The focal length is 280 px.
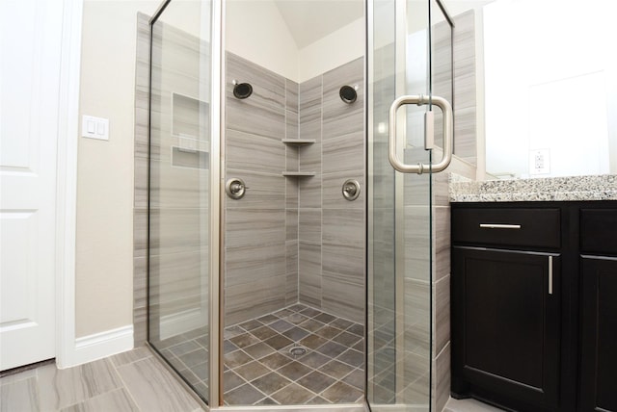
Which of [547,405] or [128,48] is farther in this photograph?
[128,48]

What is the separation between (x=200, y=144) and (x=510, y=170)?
65.0 inches

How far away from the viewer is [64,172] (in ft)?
4.50

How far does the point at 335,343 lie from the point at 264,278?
729 mm

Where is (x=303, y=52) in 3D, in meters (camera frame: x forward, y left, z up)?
(2.46, 0.05, 1.35)

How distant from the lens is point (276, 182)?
88.3 inches

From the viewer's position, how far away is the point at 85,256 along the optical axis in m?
1.42

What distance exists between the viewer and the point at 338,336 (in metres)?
1.77

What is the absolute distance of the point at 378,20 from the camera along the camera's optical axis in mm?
1062

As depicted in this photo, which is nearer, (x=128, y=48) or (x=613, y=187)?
(x=613, y=187)

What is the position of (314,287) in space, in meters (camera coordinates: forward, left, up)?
(2.26, -0.05, -0.66)

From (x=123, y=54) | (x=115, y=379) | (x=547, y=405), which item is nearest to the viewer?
(x=547, y=405)

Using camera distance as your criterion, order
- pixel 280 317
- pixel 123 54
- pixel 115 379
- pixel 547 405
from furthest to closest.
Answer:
pixel 280 317 > pixel 123 54 > pixel 115 379 > pixel 547 405

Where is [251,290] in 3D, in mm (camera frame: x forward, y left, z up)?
(2053, 420, -618)

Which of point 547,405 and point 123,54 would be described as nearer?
point 547,405

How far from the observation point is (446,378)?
47.1 inches

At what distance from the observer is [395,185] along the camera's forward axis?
2.98 feet

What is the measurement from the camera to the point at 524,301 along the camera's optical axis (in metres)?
1.07

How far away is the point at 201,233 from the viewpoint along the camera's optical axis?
3.86 ft

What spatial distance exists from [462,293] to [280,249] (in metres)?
1.38

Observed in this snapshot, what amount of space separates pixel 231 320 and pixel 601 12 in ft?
8.71

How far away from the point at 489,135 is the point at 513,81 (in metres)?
0.31

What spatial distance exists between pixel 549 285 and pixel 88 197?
2.08m
